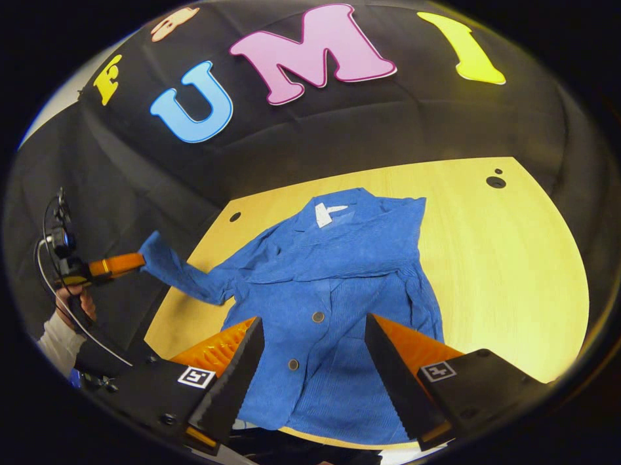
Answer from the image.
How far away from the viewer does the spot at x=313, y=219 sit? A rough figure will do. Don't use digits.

Fifty-six centimetres.

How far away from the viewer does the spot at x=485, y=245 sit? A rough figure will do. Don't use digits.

Twenty-eight centimetres.

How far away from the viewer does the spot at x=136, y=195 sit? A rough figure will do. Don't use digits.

Eighty-six centimetres.

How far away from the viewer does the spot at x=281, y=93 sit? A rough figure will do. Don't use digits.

Forty-four centimetres.

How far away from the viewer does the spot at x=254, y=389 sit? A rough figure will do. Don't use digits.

Twenty-five centimetres.

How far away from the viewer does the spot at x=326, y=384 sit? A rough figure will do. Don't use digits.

Twenty-three centimetres.

